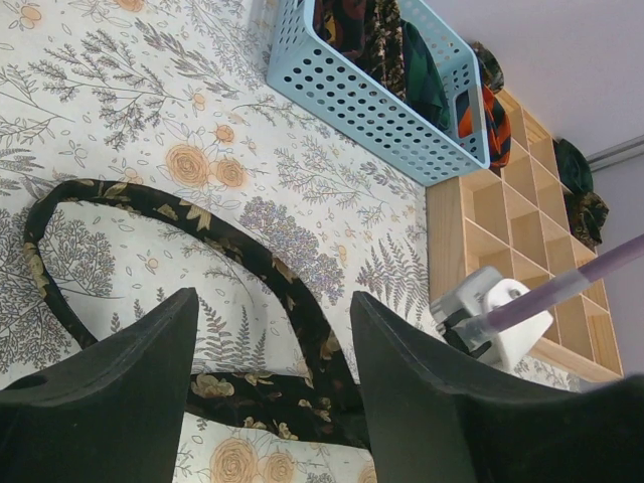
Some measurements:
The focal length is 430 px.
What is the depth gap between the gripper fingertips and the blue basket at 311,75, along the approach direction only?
32.3 cm forward.
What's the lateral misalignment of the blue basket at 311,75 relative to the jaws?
Close to 3.0 cm right.
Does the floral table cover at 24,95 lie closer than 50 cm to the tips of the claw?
Yep.
